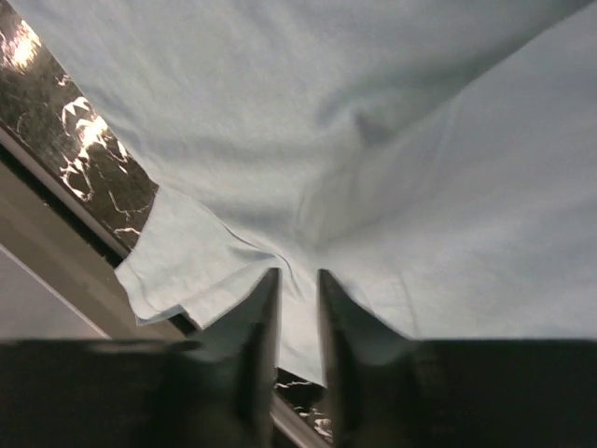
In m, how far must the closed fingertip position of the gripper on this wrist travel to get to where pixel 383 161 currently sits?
0.069

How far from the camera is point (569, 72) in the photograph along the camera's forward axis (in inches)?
5.03

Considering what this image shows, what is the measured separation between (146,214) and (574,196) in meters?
0.252

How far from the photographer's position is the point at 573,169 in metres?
0.146

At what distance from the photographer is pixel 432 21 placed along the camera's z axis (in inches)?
5.23

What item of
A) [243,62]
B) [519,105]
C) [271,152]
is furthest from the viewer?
[271,152]

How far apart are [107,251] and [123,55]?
0.182 metres

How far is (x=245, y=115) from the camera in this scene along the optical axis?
0.183m

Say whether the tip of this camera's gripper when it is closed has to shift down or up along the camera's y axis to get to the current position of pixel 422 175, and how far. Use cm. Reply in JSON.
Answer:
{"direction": "up", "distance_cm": 4.4}

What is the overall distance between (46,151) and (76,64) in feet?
0.312

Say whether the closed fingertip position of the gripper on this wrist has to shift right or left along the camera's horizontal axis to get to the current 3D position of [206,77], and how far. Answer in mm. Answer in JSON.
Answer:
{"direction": "left", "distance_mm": 45}

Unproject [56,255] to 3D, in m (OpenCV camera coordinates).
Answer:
(-0.234, 0.026, 0.344)

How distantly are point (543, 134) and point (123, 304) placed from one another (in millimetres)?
360

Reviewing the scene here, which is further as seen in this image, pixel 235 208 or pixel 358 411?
pixel 235 208

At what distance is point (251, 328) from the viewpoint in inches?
3.59

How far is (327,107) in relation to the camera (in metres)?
0.166

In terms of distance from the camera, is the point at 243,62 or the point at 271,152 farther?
the point at 271,152

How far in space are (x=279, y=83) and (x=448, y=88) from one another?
0.073m

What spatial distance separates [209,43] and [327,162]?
78 millimetres

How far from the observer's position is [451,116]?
150mm

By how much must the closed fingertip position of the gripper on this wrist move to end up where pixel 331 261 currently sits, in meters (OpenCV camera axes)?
(0.020, 0.001, 0.075)

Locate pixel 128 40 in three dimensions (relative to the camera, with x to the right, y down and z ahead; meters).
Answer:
(-0.087, -0.093, 0.180)

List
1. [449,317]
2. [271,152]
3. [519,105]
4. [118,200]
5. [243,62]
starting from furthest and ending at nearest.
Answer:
[118,200]
[449,317]
[271,152]
[243,62]
[519,105]

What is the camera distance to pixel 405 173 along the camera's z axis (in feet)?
0.565

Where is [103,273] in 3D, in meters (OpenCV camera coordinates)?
(-0.183, 0.041, 0.333)

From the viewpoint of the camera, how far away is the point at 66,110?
22.8cm
